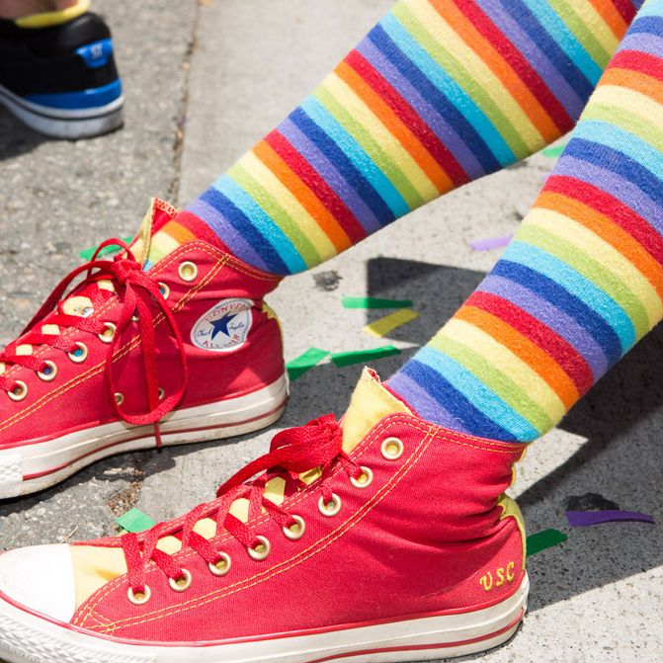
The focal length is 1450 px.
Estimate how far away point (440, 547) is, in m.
0.700
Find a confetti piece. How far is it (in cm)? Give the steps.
Position in the image: (605, 517)
Endpoints: (566, 518), (651, 516)
Apparent span = √((651 - 566)² + (518 - 516)²) = 85 px
Physical span ≈ 4.8 cm
Distance from the camera = focal length · physical span / apparent span = 1450 · 4.8 / 85 = 81.9 cm
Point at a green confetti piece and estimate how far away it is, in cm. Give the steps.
Position in the image: (363, 355)
Endpoints: (332, 361), (398, 350)
Apparent span = √((398 - 332)² + (361 - 350)²) = 67 px
Physical span ≈ 4.3 cm
Distance from the camera = focal length · physical span / apparent span = 1450 · 4.3 / 67 = 93.1 cm
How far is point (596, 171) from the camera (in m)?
0.659
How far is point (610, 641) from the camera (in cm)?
74.8
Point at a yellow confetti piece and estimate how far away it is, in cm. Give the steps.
Position in the image: (390, 322)
Endpoints: (365, 331), (416, 311)
Apparent span = √((416 - 365)² + (331 - 311)²) = 55 px
Physical span ≈ 3.7 cm
Distance from the camera = focal length · physical span / apparent span = 1450 · 3.7 / 55 = 97.5 cm
